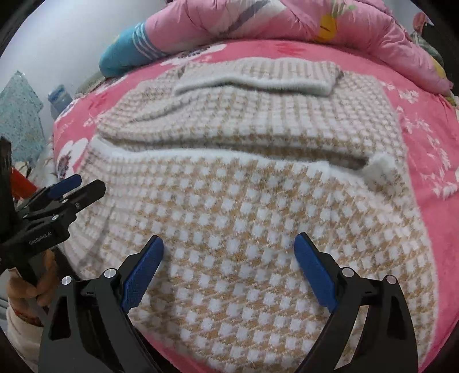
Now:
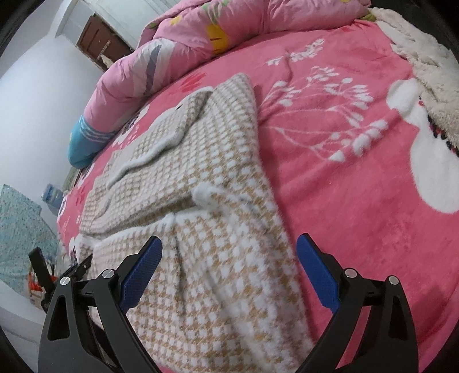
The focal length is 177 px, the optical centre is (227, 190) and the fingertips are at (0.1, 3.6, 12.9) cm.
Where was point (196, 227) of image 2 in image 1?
[361, 193]
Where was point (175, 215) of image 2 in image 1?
[331, 167]
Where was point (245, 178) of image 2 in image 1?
[405, 171]
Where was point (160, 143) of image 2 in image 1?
[305, 81]
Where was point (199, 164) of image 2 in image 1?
[372, 132]
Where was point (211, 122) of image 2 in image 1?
[363, 100]
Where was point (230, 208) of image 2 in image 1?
[403, 190]
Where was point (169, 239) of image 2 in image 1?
[325, 193]
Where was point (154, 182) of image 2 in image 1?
[296, 114]
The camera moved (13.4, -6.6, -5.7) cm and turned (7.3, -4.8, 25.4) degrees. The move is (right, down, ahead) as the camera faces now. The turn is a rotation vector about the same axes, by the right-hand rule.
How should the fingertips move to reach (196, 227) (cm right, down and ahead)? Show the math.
In image 1: (361, 193)
Lens distortion: too large to triangulate
Depth ≈ 15.7 cm
Right of the camera = (x - centre x) × depth / focal length = (196 - 227) × 15.7 / 177 = -2.7 cm
Down from the camera = (y - centre y) × depth / focal length = (227 - 190) × 15.7 / 177 = 3.3 cm
Offset = (right, down, depth) - fingertips = (-2.7, 3.3, 15.7) - (0.1, 3.6, 12.9) = (-2.8, -0.3, 2.8) cm
Between the fingers? no
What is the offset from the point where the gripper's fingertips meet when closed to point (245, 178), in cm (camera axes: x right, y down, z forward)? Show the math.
In image 1: (405, 171)
Lens distortion: too large to triangulate
Depth ≈ 14.5 cm
Right of the camera = (x - centre x) × depth / focal length = (245 - 227) × 14.5 / 177 = 1.5 cm
Down from the camera = (y - centre y) × depth / focal length = (178 - 190) × 14.5 / 177 = -1.0 cm
Offset = (right, down, depth) - fingertips = (1.5, -1.0, 14.5) - (0.1, 3.6, 12.9) = (1.4, -4.6, 1.6) cm
Between the fingers? no
